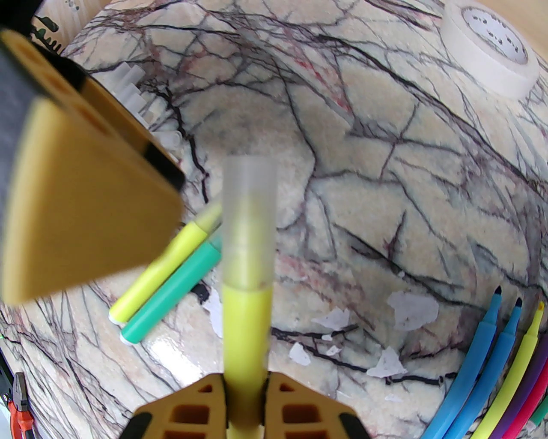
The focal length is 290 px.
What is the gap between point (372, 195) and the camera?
0.168 metres

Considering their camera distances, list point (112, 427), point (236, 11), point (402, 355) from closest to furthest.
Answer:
point (402, 355), point (112, 427), point (236, 11)

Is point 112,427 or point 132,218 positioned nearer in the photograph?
point 132,218

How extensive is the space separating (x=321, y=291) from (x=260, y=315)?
9.8 cm

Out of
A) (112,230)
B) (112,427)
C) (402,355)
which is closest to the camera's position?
(112,230)

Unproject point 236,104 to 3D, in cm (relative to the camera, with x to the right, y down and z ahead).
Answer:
(-0.8, -9.1, 21.0)

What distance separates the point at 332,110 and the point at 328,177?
5.3cm

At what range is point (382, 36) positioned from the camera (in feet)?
0.631

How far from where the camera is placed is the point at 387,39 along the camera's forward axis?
19.1cm

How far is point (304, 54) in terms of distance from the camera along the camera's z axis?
207 mm

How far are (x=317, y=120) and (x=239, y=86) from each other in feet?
0.236

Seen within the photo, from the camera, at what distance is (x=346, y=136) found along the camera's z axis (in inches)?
7.12

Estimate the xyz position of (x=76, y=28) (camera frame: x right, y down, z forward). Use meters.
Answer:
(-0.348, -0.396, 0.394)

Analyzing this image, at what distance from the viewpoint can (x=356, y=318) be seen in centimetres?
15.4

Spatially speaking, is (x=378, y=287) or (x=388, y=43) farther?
(x=388, y=43)

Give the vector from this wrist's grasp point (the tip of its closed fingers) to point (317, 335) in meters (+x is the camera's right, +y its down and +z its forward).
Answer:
(0.039, 0.018, 0.068)

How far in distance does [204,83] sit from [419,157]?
181 millimetres

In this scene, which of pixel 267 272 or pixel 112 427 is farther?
pixel 112 427

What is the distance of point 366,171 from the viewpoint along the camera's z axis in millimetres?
172

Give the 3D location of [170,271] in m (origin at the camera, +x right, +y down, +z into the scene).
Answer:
(-0.050, 0.032, 0.182)

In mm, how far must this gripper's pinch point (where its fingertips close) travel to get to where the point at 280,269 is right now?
88

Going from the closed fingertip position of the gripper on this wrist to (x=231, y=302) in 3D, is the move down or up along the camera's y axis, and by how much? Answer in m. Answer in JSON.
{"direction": "up", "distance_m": 0.027}

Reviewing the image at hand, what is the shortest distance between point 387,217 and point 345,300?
56 mm

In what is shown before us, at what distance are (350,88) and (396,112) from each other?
3.9cm

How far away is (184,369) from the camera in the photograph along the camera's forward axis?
17.3cm

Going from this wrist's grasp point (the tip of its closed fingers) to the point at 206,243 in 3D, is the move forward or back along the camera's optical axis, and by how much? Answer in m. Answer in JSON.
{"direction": "forward", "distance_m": 0.086}

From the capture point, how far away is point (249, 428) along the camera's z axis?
0.078 m
